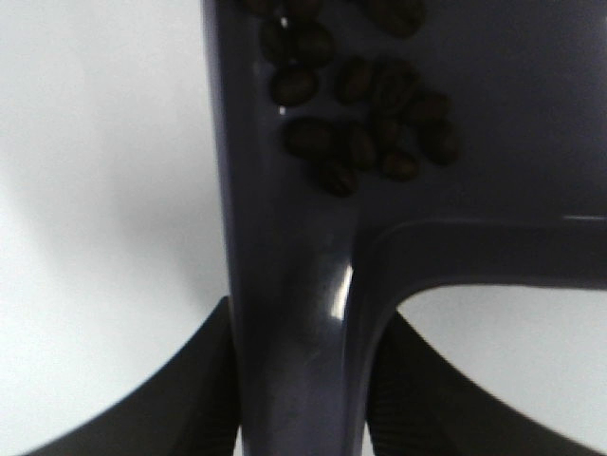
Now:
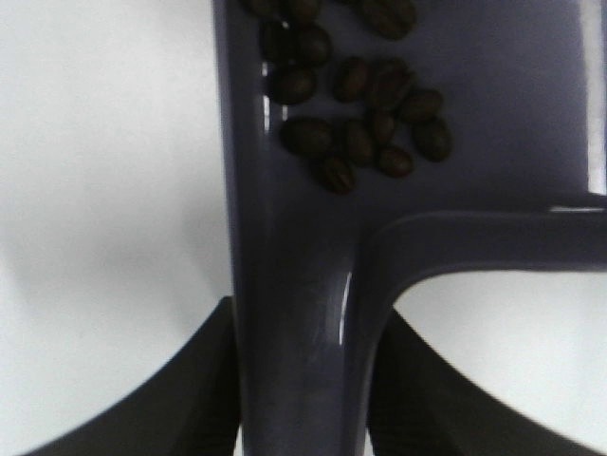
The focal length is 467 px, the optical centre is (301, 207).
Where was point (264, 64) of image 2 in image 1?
moved
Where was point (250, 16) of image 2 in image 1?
moved
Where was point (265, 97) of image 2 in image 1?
moved
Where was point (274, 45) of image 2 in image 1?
moved
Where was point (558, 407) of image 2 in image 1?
out of view
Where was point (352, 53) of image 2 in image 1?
moved
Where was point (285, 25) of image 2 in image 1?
moved
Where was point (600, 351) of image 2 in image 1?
out of view
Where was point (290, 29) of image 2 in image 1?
moved
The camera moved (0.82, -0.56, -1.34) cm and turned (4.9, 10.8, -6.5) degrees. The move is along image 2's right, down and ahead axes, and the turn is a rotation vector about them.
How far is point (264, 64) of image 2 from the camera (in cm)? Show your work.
Match in image 1: it moved, so can't triangulate
Depth ≈ 10.2 cm
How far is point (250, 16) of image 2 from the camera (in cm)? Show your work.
Match in image 1: it moved, so can't triangulate
Depth ≈ 10.0 cm
